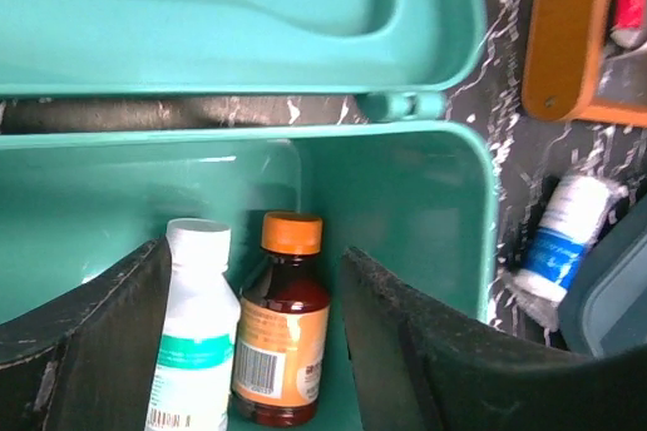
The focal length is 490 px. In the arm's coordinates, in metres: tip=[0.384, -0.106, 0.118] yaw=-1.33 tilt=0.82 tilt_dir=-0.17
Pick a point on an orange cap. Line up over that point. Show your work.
Orange cap: at (290, 232)
Going straight down, the gripper lands at: (174, 204)
Gap right in the image ~ 0.046 m
Gap up in the image ~ -0.011 m
Image right, in the arm's axes = (cos(yaw), sin(yaw)) = (cos(-1.33), sin(-1.33)) = (0.238, -0.971)
Image up, in the arm's axes = (-sin(yaw), cos(yaw)) = (0.971, 0.238)
Move = gap right * image right + gap up * image up = 0.046 * (0.238, -0.971) + (-0.011) * (0.971, 0.238) = (0.000, -0.047) m
New position = tip + move = (0.384, -0.106) + (0.000, -0.047) = (0.384, -0.153) m
Distance to move = sqrt(0.000**2 + (-0.047)**2) = 0.047 m
Lined up before the move (within 0.02 m)? 0.047 >= 0.02, so no
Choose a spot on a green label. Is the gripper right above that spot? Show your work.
Green label: at (184, 353)
Going straight down, the gripper lands at: (174, 204)
Gap right in the image ~ -0.008 m (measured in the arm's xy plane; from this camera angle, the point appears right of the landing spot)
Gap up in the image ~ -0.057 m
Image right, in the arm's axes = (cos(yaw), sin(yaw)) = (cos(-1.33), sin(-1.33)) = (0.238, -0.971)
Image up, in the arm's axes = (-sin(yaw), cos(yaw)) = (0.971, 0.238)
Move = gap right * image right + gap up * image up = -0.008 * (0.238, -0.971) + (-0.057) * (0.971, 0.238) = (-0.057, -0.006) m
New position = tip + move = (0.384, -0.106) + (-0.057, -0.006) = (0.327, -0.112) m
Distance to move = sqrt((-0.057)**2 + (-0.006)**2) = 0.057 m
Lined up (within 0.02 m)? 0.057 >= 0.02, so no
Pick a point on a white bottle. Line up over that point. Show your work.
White bottle: at (187, 412)
Going straight down, the gripper lands at: (174, 204)
Gap right in the image ~ -0.007 m (measured in the arm's xy plane; from this camera angle, the point appears right of the landing spot)
Gap up in the image ~ -0.084 m
Image right, in the arm's axes = (cos(yaw), sin(yaw)) = (cos(-1.33), sin(-1.33)) = (0.238, -0.971)
Image up, in the arm's axes = (-sin(yaw), cos(yaw)) = (0.971, 0.238)
Move = gap right * image right + gap up * image up = -0.007 * (0.238, -0.971) + (-0.084) * (0.971, 0.238) = (-0.083, -0.013) m
New position = tip + move = (0.384, -0.106) + (-0.083, -0.013) = (0.301, -0.119) m
Distance to move = sqrt((-0.083)**2 + (-0.013)**2) = 0.084 m
Lined up before the move (within 0.02 m)? 0.084 >= 0.02, so no
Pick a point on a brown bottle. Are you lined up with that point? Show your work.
Brown bottle: at (285, 307)
Going straight down, the gripper lands at: (174, 204)
Gap right in the image ~ 0.040 m
Gap up in the image ~ -0.044 m
Image right, in the arm's axes = (cos(yaw), sin(yaw)) = (cos(-1.33), sin(-1.33)) = (0.238, -0.971)
Image up, in the arm's axes = (-sin(yaw), cos(yaw)) = (0.971, 0.238)
Move = gap right * image right + gap up * image up = 0.040 * (0.238, -0.971) + (-0.044) * (0.971, 0.238) = (-0.033, -0.049) m
New position = tip + move = (0.384, -0.106) + (-0.033, -0.049) = (0.351, -0.155) m
Distance to move = sqrt((-0.033)**2 + (-0.049)**2) = 0.059 m
Lined up (within 0.02 m)? 0.059 >= 0.02, so no
